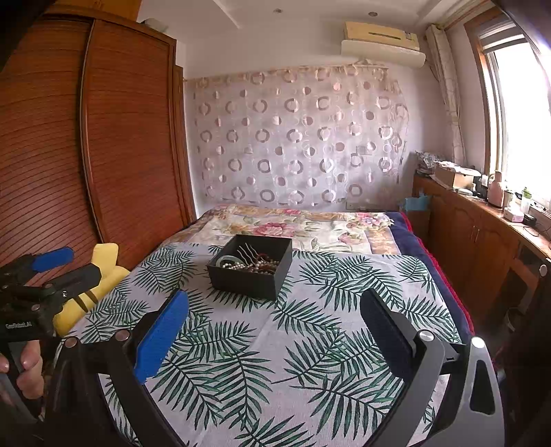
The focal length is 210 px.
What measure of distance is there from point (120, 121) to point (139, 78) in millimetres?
319

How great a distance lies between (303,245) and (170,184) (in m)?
0.946

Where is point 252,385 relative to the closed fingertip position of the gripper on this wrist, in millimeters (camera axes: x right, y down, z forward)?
(-27, 151, 79)

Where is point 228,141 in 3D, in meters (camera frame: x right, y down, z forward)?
(-0.488, -0.968, 2.088)

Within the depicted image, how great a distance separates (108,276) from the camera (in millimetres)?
565

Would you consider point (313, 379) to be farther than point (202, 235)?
No

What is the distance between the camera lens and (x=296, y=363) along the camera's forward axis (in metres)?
0.235

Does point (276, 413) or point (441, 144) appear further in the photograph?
point (441, 144)

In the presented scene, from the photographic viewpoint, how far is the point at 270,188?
2.222 m

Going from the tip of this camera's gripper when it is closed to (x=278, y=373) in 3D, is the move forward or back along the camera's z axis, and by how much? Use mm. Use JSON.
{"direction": "forward", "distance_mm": 94}

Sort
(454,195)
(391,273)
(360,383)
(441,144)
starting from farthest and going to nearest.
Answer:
(441,144)
(454,195)
(391,273)
(360,383)

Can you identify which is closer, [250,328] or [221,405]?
[221,405]

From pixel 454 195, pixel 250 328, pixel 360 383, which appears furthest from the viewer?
pixel 454 195

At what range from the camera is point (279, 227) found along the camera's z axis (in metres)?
1.328

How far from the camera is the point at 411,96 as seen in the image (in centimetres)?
150.3

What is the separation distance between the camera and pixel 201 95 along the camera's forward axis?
190.6 centimetres

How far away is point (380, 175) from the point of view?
191.2 cm

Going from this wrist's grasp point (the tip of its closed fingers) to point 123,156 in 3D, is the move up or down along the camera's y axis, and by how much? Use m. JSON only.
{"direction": "up", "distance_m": 0.424}

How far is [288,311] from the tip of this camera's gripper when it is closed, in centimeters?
21.7

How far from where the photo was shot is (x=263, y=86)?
1.785m

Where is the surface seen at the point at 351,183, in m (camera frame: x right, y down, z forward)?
(0.789, -0.501, 2.038)

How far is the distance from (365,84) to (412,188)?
1185 mm

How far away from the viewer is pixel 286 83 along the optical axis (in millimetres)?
1738

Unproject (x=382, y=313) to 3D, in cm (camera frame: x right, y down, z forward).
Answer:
(4.8, 3.6, 8.1)

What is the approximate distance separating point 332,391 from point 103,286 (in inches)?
28.74

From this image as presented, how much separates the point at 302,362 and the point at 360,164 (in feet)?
6.779

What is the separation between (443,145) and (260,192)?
2143 mm
